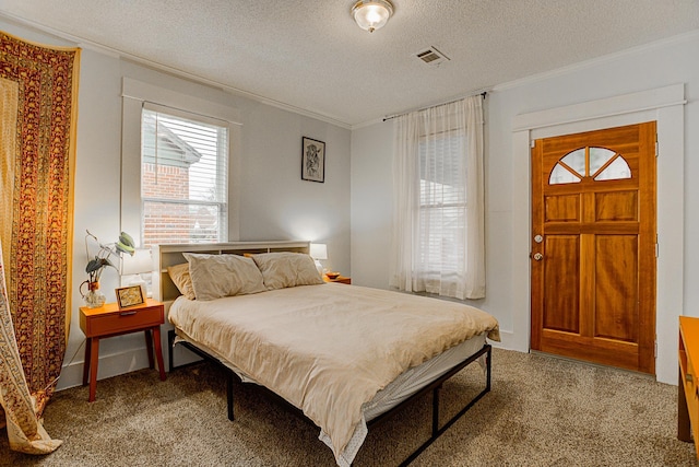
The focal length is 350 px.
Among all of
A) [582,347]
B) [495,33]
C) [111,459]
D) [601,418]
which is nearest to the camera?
[111,459]

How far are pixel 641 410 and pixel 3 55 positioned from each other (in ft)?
15.6

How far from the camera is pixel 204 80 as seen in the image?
3395 millimetres

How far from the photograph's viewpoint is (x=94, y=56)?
9.05 feet

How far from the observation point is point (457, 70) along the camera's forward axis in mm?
3215

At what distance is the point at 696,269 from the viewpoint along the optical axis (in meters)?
2.61

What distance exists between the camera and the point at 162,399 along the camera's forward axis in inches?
96.2

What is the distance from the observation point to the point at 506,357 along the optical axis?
3.27m

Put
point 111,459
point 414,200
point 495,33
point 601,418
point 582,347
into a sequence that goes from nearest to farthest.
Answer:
point 111,459 → point 601,418 → point 495,33 → point 582,347 → point 414,200

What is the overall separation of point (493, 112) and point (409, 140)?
995 mm

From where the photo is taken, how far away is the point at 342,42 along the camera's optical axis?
2.72m

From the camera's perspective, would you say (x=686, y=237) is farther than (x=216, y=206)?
No

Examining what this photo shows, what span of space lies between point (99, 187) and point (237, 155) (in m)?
1.28

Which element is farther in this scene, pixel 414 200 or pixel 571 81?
pixel 414 200

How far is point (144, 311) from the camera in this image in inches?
104

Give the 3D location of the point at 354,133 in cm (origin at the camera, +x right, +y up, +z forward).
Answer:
(7, 142, 494)

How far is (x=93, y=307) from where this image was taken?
8.50ft

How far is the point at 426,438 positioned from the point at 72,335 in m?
2.68

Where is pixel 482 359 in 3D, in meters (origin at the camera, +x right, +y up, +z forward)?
(1.01, -0.96, 2.65)

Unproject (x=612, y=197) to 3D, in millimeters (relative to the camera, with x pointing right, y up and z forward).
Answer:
(2244, 308, 2963)

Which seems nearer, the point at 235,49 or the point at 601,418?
the point at 601,418

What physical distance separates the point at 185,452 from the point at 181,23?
2.76 metres

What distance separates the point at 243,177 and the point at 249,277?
123 centimetres
